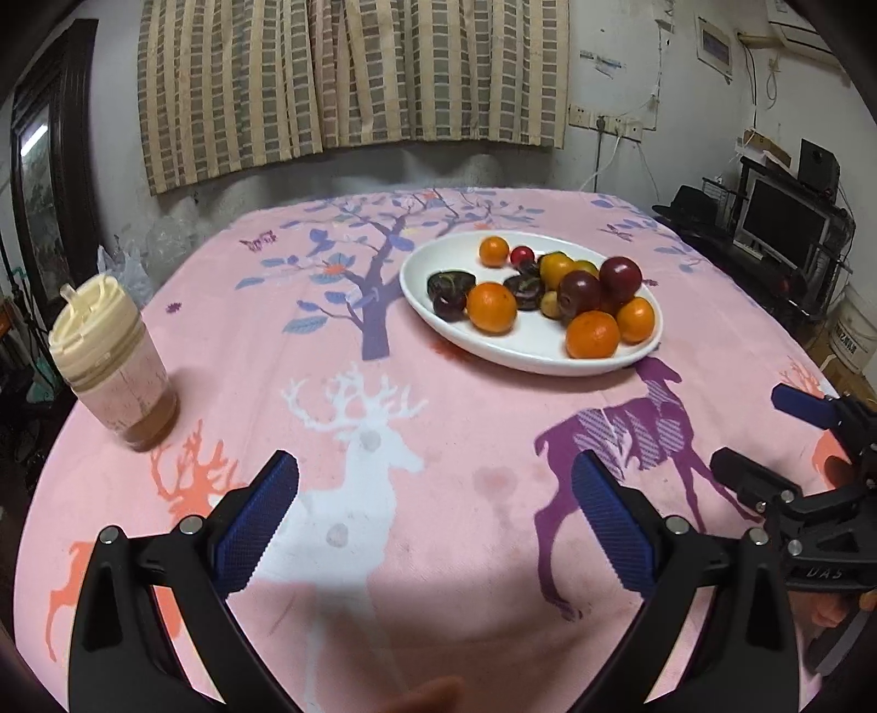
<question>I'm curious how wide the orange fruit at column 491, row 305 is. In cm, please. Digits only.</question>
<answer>4.0</answer>
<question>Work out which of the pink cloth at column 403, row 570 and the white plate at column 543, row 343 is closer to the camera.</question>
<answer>pink cloth</answer>
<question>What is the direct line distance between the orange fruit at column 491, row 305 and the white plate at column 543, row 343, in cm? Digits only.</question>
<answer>5.4</answer>
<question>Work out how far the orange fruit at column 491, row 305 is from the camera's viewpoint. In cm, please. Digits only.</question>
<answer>25.6</answer>
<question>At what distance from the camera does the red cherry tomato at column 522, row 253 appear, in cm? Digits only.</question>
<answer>35.5</answer>
